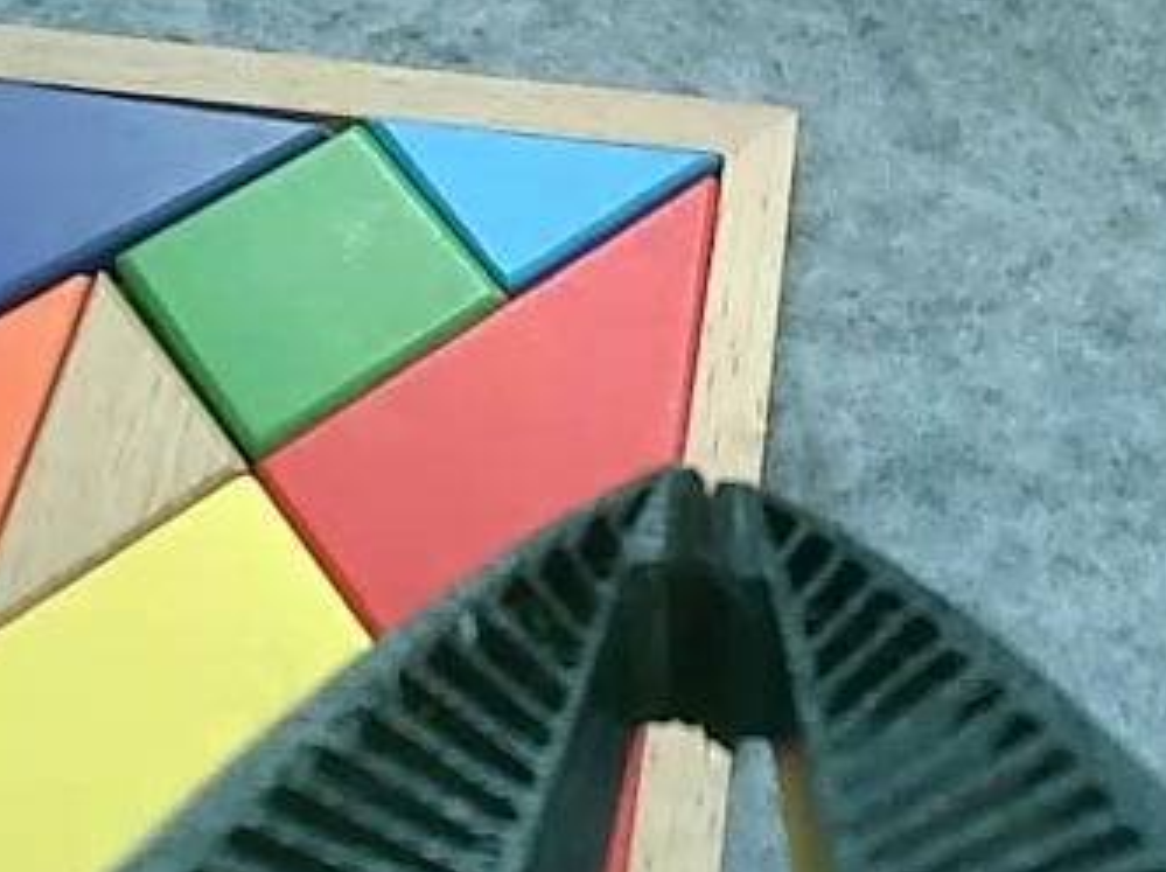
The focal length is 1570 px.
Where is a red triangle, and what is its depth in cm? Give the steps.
Position in the image: (558, 400)
Opposite edges: (320, 552), (699, 313)
Span in the image = √((699 − 320)² + (552 − 313)²) = 448 px
Actual span ≈ 5.2 cm
Depth = focal length × actual span ÷ span in the image = 1570 × 5.2 ÷ 448 = 18.2 cm
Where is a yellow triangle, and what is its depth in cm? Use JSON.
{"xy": [12, 775], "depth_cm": 16.0}
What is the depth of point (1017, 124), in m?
0.228
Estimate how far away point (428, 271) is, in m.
0.197
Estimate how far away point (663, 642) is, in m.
0.115
